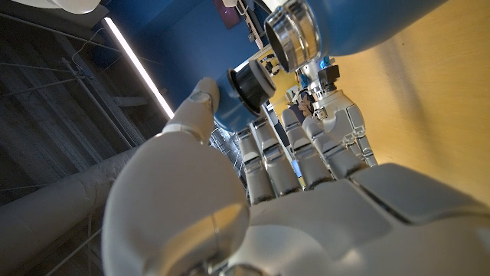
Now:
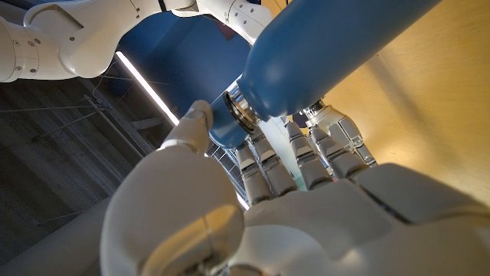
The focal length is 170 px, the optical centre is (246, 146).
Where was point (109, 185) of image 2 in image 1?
[81, 161]
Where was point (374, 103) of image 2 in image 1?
[380, 100]
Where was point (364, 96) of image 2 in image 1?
[370, 92]
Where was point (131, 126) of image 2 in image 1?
[113, 101]
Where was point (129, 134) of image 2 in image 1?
[110, 109]
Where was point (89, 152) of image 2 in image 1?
[61, 121]
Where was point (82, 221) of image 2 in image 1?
[45, 194]
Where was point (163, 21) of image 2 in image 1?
out of view
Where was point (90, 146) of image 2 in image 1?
[63, 116]
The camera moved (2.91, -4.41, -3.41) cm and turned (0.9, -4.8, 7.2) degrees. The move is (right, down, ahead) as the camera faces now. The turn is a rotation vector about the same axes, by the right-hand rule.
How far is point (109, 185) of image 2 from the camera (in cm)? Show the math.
Same point in image 1: (81, 161)
Lens distortion: small
With the camera's turn undone = (81, 161) rotated by (-0.9, 4.8, -7.2) degrees = (109, 181)
Shift in y = 181 - 185 = -4 px, too small to triangulate
Estimated depth ≈ 249.9 cm
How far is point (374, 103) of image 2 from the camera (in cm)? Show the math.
Same point in image 1: (380, 100)
Lens distortion: small
With the camera's turn undone = (380, 100) rotated by (-0.9, 4.8, -7.2) degrees = (397, 81)
Shift in x = 397 - 374 = 23 px
Pixels from centre = 397 - 246 = 151 px
Depth = (focal length · move right - pixels from centre · move ahead) / shift = (170 · 2.91 - 151 · (-3.41)) / 23 = (494.7 - (-514.91)) / 23 = 1009.61 / 23 = 43.9 cm
